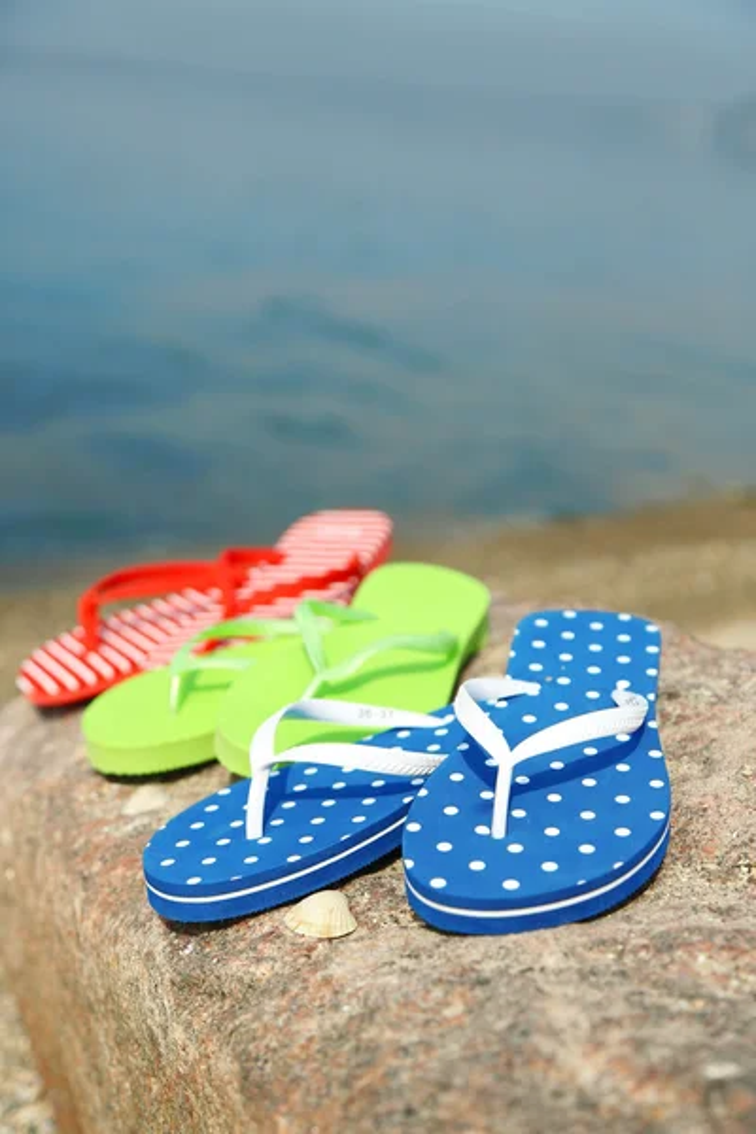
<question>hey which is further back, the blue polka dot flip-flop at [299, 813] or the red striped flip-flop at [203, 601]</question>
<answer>The red striped flip-flop</answer>
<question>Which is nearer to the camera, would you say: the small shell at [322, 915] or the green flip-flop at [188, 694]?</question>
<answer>The small shell</answer>
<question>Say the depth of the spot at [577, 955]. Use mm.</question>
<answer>526mm</answer>
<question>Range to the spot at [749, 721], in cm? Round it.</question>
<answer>67cm</answer>
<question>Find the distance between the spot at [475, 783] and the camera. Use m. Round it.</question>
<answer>0.60m</answer>
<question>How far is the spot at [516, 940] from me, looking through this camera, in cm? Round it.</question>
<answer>54cm</answer>
